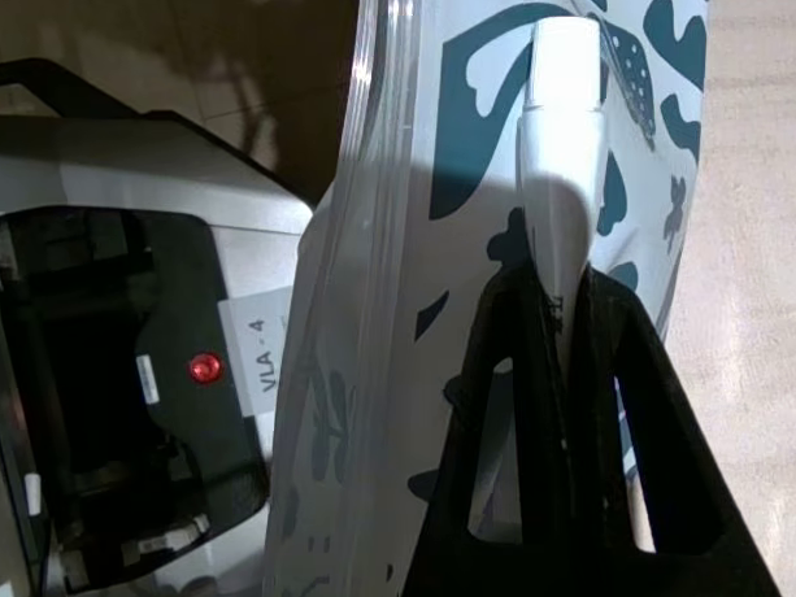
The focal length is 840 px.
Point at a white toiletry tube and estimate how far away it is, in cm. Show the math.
Location: (559, 136)
Opposite edges: (562, 16), (562, 336)
Apparent size = 336 - 16 = 320 px
Actual size ≈ 4.2 cm
Depth = focal length * actual size / apparent size = 840 * 4.2 / 320 = 11.0 cm
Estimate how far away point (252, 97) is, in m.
0.979
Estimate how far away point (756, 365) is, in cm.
23.7
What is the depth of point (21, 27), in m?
0.958
